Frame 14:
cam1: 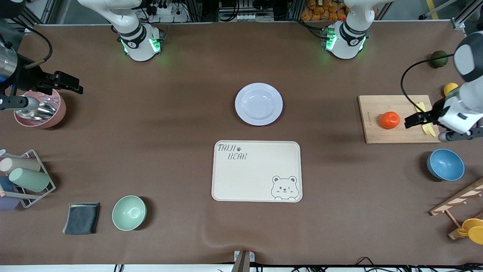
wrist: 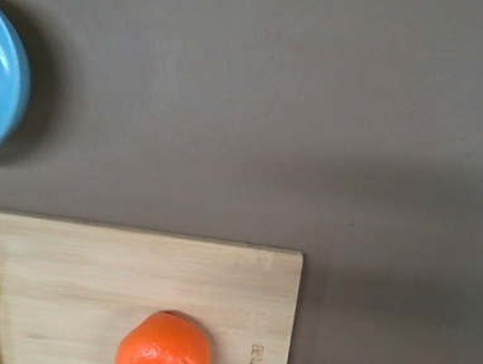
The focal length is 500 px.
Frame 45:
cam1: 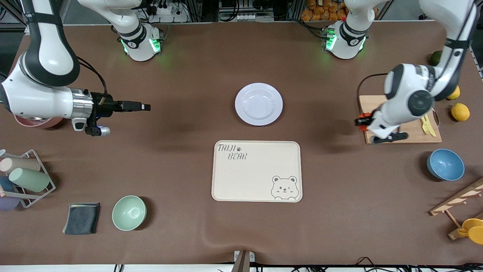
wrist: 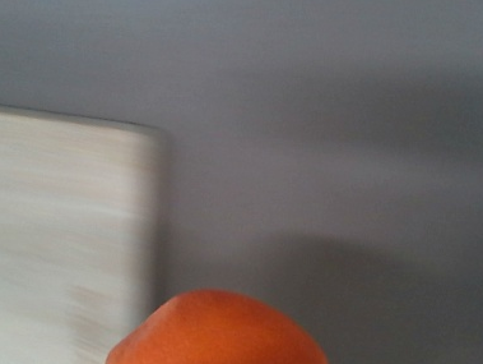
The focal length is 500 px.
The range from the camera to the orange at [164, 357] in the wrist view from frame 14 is 36.4 centimetres.
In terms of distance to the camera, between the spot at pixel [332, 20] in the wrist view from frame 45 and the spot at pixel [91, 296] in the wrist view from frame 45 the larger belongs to the spot at pixel [91, 296] in the wrist view from frame 45.
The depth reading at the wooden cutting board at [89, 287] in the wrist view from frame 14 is 41.8 centimetres.
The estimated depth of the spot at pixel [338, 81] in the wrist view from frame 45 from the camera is 22.4 centimetres.
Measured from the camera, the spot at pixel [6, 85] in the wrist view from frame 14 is 39.8 centimetres away.
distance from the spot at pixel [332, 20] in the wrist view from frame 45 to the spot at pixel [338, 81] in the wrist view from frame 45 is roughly 2.5 centimetres
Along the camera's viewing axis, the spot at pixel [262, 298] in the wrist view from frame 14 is 40.8 centimetres out.
